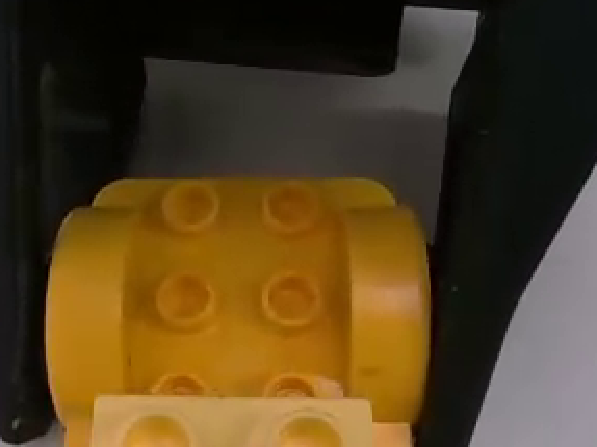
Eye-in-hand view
How far is pixel (28, 339) from me, looking through this camera? I need it in centimeters.
~12.2 centimetres
Pixel (182, 321) is how far from pixel (30, 421)? I need it in centimeters.
~3.6 centimetres
Is the separation between pixel (30, 421) and the camera under 30 centimetres?
yes
Depth reading at pixel (215, 269)? I need it in centimeters.
~11.8 centimetres
Give me the depth of pixel (398, 256). I need it in centimeters.
~11.3 centimetres
Tell me if pixel (354, 254) is beyond 22 centimetres from the camera.
no
how about pixel (456, 298), is it farther than 20 centimetres from the camera
no
depth of pixel (182, 321)
I need it in centimeters.
~11.4 centimetres
